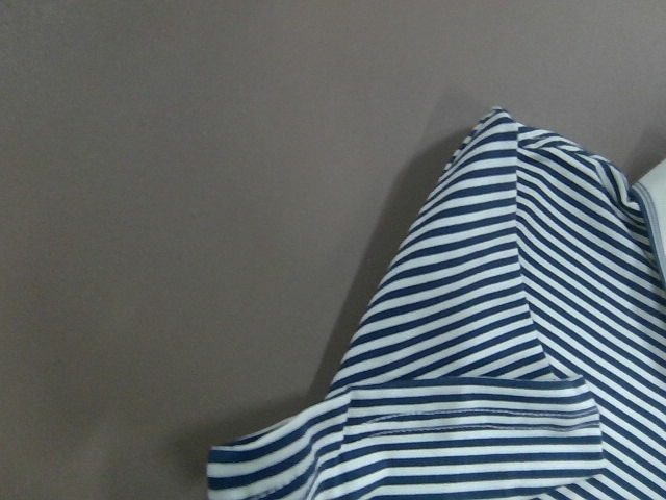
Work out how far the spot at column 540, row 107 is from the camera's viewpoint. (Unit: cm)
25
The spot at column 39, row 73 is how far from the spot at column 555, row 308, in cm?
23
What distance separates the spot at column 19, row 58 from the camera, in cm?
18
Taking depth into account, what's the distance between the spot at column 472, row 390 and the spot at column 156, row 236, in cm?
13
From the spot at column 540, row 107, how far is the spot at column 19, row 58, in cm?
23
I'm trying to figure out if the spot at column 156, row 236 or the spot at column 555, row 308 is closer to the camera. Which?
spot at column 156, row 236
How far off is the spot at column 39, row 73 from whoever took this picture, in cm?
18
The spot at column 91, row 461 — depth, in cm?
16
